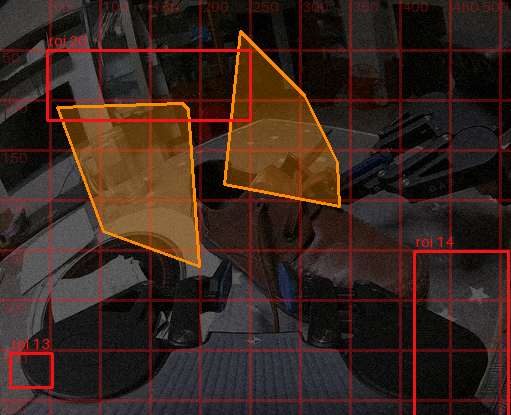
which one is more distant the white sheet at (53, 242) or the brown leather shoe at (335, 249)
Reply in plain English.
I'd go with the white sheet.
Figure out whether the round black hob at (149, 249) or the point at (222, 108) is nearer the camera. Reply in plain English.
I'd say the round black hob at (149, 249).
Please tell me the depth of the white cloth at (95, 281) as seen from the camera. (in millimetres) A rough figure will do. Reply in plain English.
It's 233 millimetres away.
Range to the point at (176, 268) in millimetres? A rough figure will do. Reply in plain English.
Estimated at 258 millimetres.
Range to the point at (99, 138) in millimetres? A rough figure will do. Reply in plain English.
Approximately 366 millimetres.
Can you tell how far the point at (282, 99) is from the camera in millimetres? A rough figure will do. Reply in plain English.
That's 4349 millimetres.
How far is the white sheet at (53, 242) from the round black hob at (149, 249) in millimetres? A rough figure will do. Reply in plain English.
Best guess: 267 millimetres.
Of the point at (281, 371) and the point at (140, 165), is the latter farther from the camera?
Yes
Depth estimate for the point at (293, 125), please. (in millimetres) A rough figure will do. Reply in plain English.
Roughly 631 millimetres.
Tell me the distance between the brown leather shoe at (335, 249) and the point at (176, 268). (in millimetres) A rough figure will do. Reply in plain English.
178 millimetres
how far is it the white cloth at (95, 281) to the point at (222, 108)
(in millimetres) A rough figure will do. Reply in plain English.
It's about 2227 millimetres.
